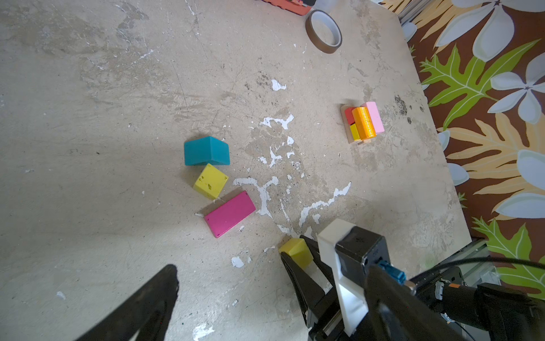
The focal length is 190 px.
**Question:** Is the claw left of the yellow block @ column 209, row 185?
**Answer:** No

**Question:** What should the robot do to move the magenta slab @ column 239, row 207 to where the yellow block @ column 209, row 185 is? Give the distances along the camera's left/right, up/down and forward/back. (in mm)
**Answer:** 31 to the left, 29 up and 25 back

